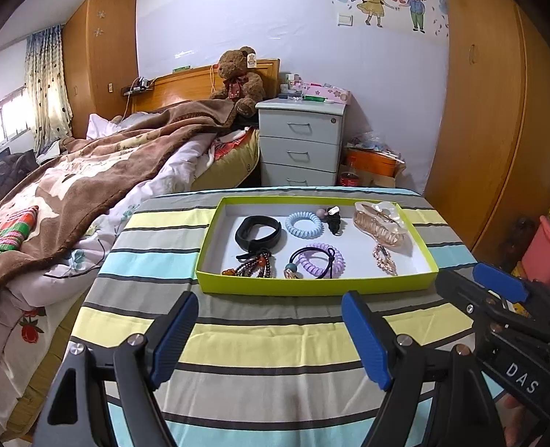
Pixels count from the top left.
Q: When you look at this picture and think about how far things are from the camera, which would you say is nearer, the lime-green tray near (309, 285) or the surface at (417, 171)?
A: The lime-green tray near (309, 285).
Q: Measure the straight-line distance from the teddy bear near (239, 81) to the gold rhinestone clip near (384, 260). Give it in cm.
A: Approximately 117.1 cm.
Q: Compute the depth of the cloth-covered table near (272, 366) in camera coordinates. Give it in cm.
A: Approximately 16.8 cm.
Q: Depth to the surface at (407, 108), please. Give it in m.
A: Approximately 1.066 m.
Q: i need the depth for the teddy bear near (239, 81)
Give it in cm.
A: Approximately 103.4 cm.
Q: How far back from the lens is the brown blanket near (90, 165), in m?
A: Approximately 0.767 m.
